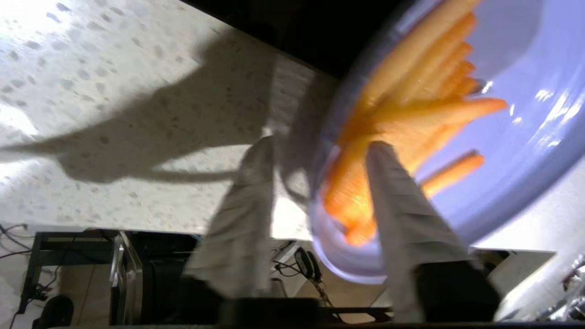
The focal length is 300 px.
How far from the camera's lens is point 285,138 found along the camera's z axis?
0.138 meters

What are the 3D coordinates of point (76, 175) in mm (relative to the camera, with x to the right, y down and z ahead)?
(-82, 2, 111)

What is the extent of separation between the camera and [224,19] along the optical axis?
3.90 inches

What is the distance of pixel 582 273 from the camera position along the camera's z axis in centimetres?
64.9

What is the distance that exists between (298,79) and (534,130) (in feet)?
0.586

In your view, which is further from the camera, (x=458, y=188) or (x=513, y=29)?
(x=458, y=188)

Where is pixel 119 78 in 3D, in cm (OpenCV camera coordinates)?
(-5.8, -3.0, 9.8)

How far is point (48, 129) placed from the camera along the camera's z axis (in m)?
0.099

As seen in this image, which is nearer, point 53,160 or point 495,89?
point 53,160

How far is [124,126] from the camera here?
10.8 cm

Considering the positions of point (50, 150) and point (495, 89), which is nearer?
point (50, 150)

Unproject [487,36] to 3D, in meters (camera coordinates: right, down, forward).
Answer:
(0.097, -0.066, 0.145)

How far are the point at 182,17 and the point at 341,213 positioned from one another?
0.118m

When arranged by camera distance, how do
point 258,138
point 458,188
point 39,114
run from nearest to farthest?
point 39,114
point 258,138
point 458,188

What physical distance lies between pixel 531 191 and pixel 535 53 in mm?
103

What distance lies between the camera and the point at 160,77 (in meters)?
0.103

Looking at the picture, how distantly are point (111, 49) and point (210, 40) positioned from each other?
3.1 cm

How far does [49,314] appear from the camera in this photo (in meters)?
1.020

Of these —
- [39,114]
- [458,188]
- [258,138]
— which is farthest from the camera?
[458,188]

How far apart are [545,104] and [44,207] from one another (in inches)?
10.83

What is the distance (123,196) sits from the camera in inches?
4.89

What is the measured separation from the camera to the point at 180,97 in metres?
0.109

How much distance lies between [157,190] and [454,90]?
5.81 inches
